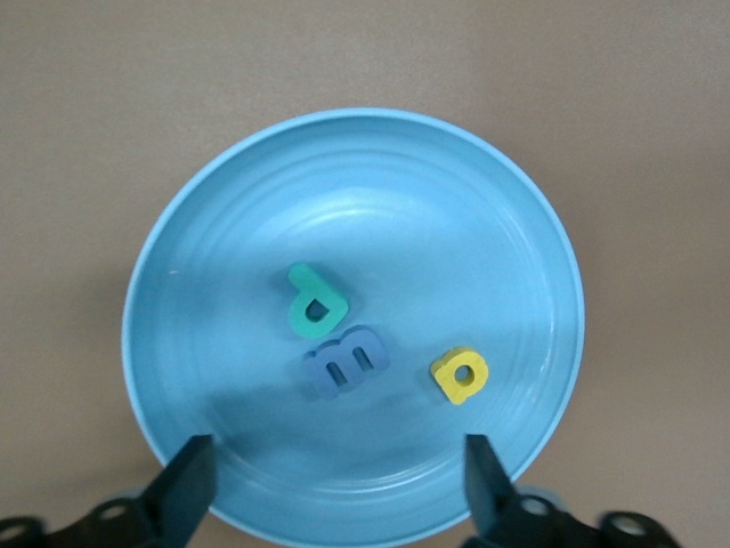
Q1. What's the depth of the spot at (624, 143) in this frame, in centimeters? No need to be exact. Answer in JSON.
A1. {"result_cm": 21}

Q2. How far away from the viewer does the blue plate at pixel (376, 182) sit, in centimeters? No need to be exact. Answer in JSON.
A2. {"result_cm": 19}

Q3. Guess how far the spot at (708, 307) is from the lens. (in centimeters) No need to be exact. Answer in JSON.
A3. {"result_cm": 24}

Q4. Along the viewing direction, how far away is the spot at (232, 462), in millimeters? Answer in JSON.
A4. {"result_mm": 199}

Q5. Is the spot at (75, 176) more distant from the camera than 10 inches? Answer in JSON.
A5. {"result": false}

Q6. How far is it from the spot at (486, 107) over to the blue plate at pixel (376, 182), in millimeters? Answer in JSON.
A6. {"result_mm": 62}

